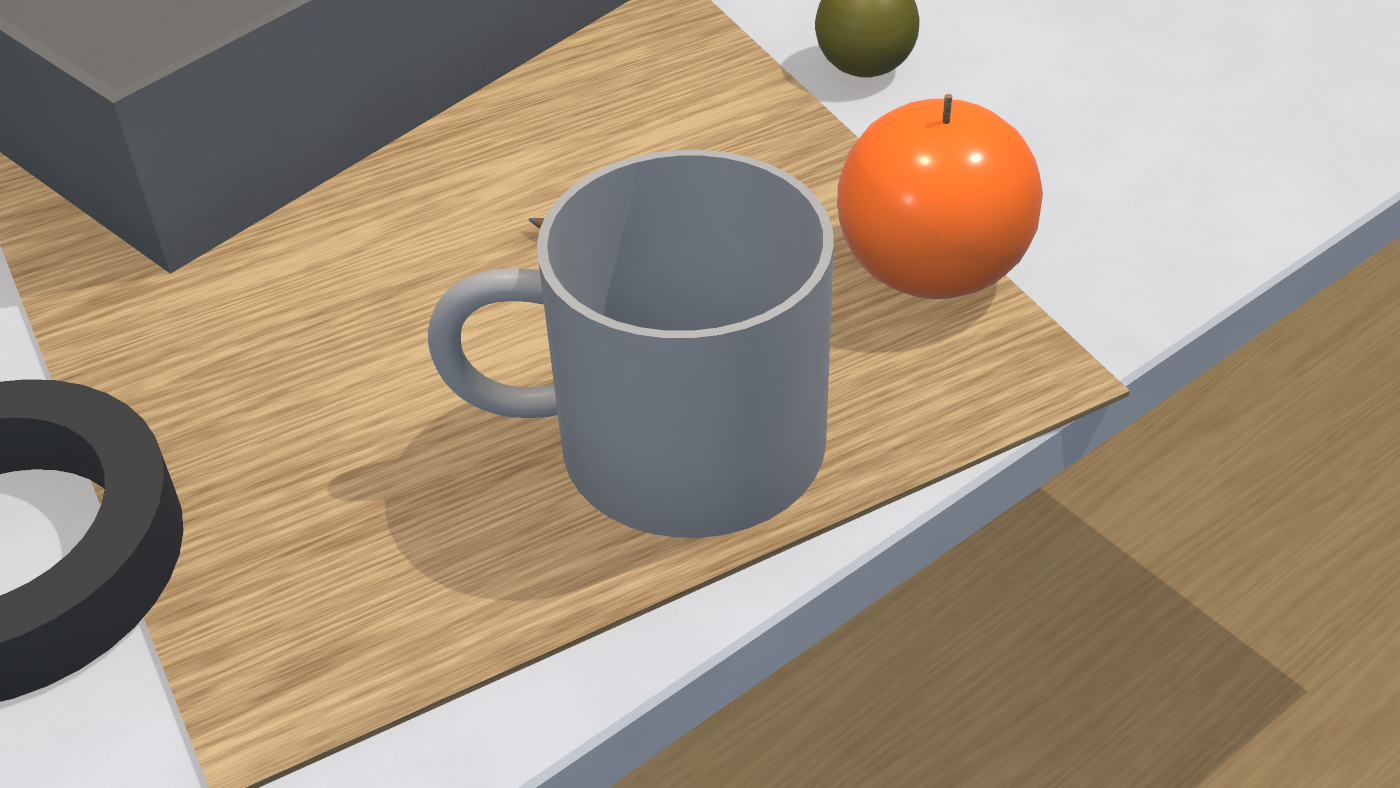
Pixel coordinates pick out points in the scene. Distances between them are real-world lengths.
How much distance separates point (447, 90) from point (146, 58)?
13.9 centimetres

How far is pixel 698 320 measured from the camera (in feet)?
1.813

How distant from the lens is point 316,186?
637mm

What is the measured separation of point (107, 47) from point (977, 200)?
39.7cm

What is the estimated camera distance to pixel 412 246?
609mm

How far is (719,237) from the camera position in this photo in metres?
0.526

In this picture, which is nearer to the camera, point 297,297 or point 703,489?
point 703,489

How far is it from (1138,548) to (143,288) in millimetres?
1089

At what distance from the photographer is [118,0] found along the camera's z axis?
2.411ft

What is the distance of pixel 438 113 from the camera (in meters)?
0.670

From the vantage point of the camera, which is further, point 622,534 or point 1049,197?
point 1049,197

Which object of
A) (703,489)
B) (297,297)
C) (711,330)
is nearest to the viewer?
(711,330)

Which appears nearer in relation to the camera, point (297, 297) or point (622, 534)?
point (622, 534)

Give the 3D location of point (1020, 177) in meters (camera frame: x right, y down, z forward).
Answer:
(0.106, -0.072, 0.542)

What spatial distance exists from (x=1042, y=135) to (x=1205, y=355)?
0.121 meters

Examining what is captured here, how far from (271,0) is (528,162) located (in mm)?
173

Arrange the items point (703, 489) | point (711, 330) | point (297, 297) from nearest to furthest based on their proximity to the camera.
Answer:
point (711, 330), point (703, 489), point (297, 297)

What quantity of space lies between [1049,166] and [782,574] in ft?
0.754

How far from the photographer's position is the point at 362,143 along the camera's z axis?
0.645 m

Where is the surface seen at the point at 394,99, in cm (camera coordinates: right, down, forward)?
(-12.1, -11.6, 64.7)

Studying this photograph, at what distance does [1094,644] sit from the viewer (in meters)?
1.412

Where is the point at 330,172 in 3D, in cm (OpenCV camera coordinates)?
(-14.4, -8.6, 63.9)

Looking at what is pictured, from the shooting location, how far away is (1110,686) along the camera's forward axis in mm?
1381
